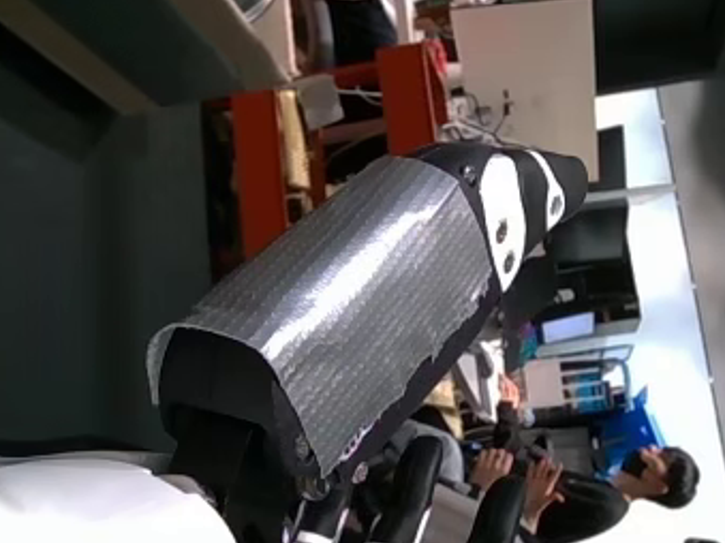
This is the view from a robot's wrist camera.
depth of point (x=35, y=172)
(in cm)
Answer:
38.1
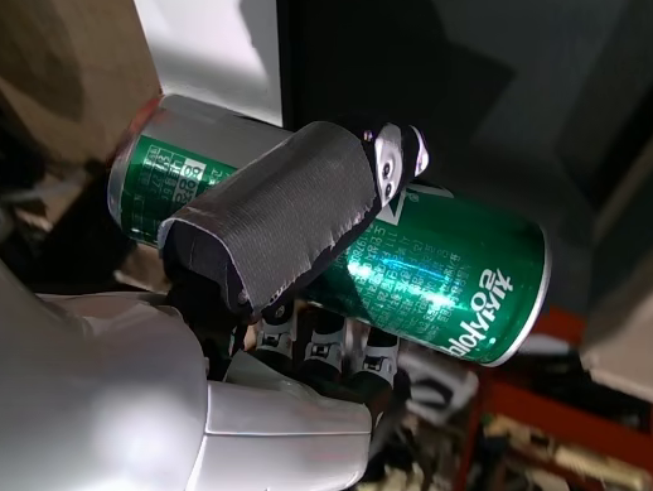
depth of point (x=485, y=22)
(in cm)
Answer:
22.9
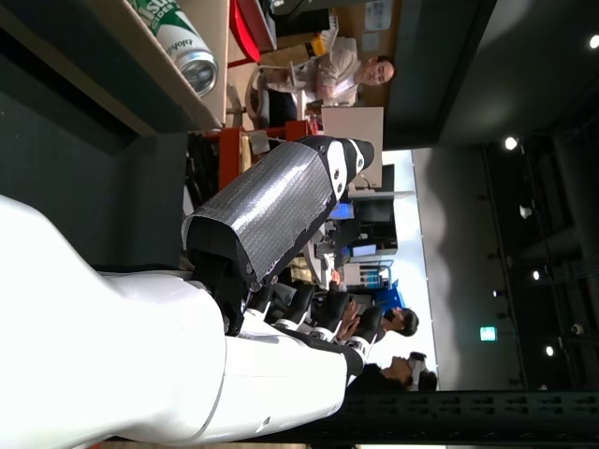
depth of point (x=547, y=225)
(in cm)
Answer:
525.9
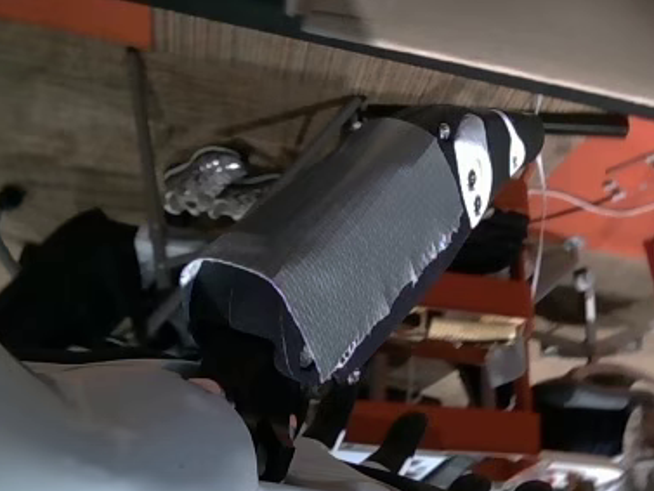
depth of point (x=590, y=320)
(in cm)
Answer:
219.7
